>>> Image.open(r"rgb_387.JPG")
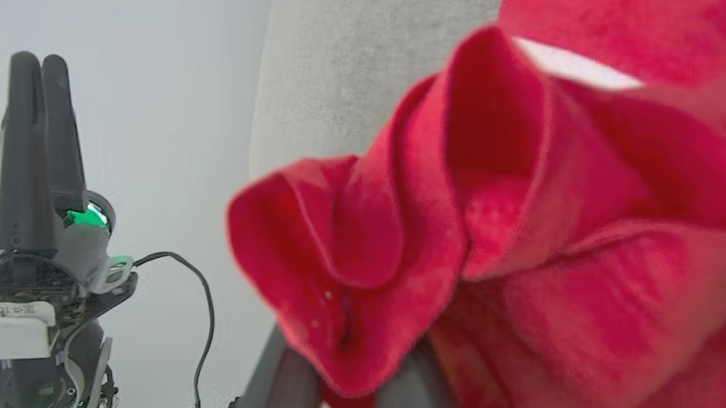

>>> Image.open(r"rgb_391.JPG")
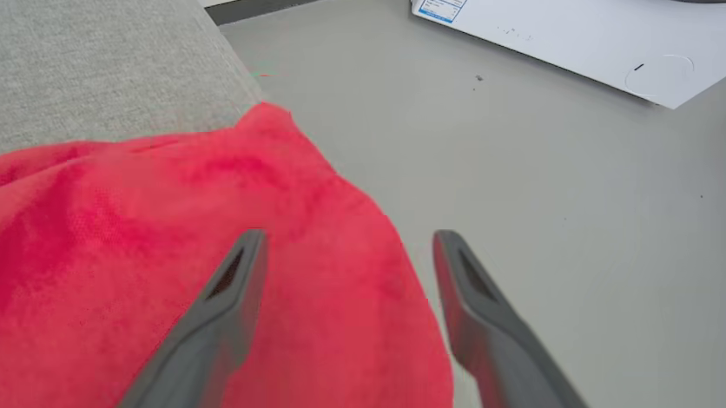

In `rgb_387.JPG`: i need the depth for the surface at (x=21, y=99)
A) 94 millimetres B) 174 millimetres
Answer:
B
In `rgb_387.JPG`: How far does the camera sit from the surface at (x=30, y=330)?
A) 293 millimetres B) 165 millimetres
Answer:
B
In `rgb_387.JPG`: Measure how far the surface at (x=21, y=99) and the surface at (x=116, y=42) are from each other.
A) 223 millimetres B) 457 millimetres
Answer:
B
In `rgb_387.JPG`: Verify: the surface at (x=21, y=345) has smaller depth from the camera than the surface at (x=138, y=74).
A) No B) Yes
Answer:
B
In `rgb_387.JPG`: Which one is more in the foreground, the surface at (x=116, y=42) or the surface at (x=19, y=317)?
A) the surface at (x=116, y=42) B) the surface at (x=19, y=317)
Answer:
B
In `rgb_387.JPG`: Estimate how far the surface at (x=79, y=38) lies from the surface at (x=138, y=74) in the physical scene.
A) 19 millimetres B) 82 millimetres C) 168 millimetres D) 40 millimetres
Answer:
B
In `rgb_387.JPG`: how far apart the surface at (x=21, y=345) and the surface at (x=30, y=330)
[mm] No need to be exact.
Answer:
8 millimetres
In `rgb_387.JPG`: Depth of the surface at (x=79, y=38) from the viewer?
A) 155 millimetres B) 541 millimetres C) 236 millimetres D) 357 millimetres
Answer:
B
